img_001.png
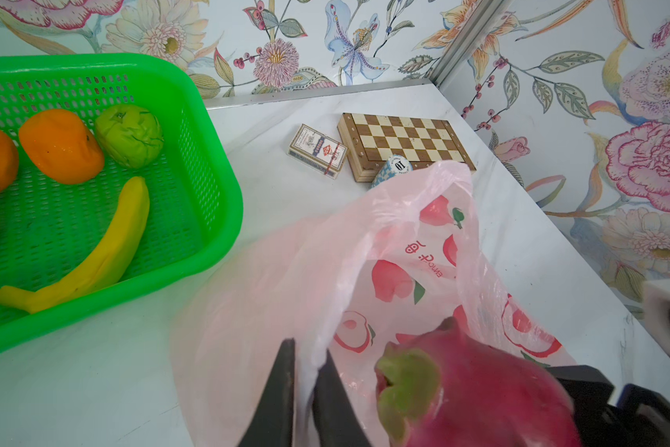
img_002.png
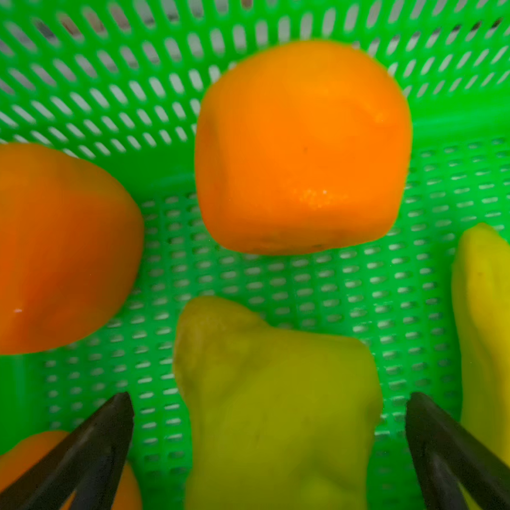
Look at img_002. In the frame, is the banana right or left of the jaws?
right

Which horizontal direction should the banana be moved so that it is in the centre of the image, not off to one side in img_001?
right

